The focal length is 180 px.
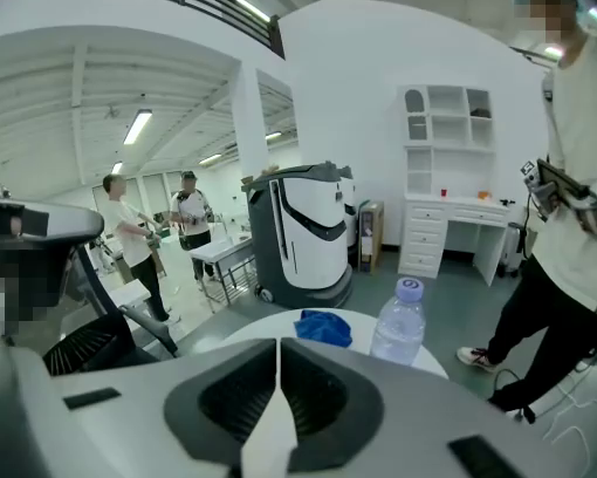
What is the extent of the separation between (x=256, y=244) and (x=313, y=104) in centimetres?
199.2

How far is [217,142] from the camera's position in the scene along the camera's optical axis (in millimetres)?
4363

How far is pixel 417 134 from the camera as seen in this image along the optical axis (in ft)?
4.888

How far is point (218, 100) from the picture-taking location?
2081 millimetres

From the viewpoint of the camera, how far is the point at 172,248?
3003mm

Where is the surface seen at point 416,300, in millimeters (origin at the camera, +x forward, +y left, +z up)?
(177, -135, -68)

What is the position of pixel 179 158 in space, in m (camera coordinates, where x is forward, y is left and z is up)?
(4.588, 3.661, 2.601)

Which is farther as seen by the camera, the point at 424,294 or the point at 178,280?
the point at 178,280

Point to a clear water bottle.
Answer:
[400, 322]

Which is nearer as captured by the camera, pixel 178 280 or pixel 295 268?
pixel 295 268

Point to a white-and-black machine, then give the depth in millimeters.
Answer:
(307, 240), 1126 millimeters

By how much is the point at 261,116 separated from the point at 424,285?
7.500ft

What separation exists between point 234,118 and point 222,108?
139.7 cm

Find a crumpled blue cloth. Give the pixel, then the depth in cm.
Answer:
(321, 327), 32.7 cm

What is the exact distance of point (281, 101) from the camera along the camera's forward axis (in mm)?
2953

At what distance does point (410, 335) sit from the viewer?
17.8 centimetres

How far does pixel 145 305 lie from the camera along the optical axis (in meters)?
0.870

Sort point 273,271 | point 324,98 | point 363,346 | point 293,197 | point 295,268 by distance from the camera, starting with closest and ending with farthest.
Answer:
1. point 363,346
2. point 293,197
3. point 295,268
4. point 273,271
5. point 324,98

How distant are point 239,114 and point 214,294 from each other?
2.026 meters

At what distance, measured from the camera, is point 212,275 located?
2306 mm
